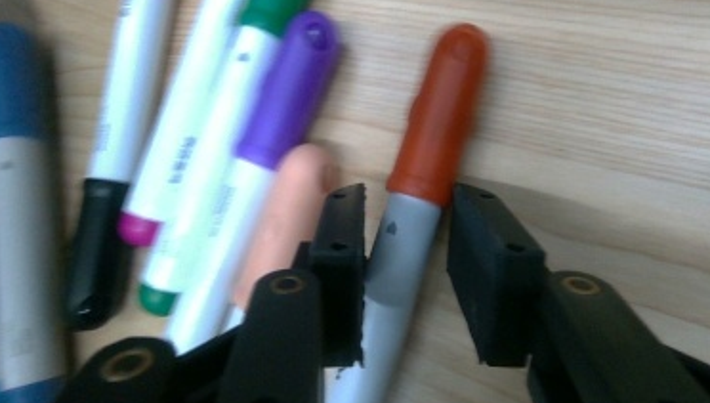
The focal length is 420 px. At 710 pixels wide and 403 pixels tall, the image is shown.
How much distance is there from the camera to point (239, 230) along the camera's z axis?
117mm

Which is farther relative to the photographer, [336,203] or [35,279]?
[35,279]

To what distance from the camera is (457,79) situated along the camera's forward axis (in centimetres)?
10.4

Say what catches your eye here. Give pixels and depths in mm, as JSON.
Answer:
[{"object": "purple-capped marker", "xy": [289, 88], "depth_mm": 116}, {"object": "grey-barrelled marker", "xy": [428, 165], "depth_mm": 104}, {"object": "peach-capped marker", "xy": [289, 211], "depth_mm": 112}]

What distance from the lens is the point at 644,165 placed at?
10.0 centimetres

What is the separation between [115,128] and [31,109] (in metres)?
0.04

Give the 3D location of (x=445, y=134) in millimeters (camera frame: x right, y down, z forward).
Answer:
(23, -17, 104)

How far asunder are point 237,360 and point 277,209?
62 mm

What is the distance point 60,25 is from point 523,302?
199 mm

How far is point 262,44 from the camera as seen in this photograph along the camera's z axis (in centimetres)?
12.1

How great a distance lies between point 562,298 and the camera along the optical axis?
0.06 m

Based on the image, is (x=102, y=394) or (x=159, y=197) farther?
(x=159, y=197)

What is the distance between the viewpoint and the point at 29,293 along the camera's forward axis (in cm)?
13.5

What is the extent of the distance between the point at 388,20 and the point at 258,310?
0.10 meters

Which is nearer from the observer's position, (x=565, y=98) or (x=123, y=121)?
(x=565, y=98)

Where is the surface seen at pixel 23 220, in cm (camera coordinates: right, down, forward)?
(-10.9, 0.6, 13.9)

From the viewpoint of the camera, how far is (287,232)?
11.2cm

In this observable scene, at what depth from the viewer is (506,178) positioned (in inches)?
4.31
